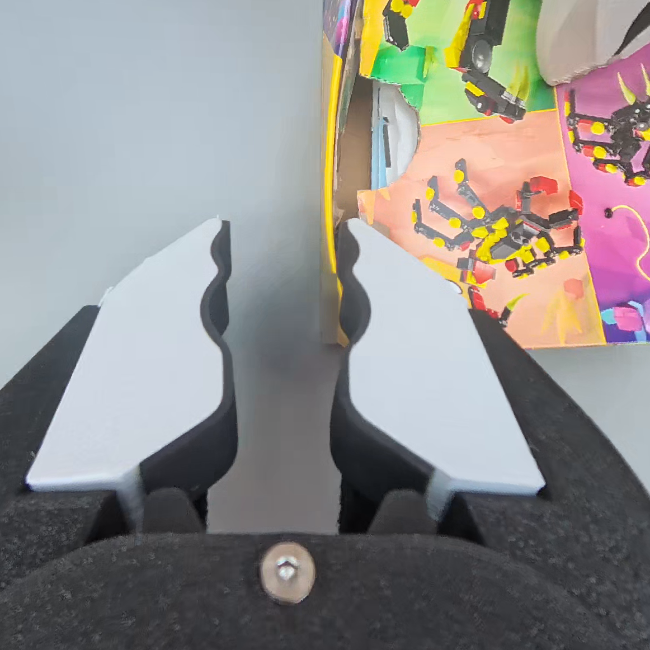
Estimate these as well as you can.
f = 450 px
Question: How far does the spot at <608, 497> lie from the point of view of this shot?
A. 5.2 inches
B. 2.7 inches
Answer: B. 2.7 inches

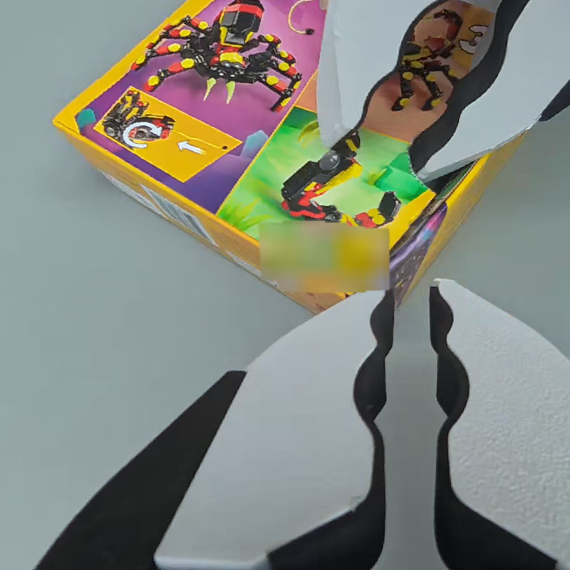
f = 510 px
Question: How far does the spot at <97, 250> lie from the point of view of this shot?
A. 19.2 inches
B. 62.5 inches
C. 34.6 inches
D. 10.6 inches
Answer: D. 10.6 inches

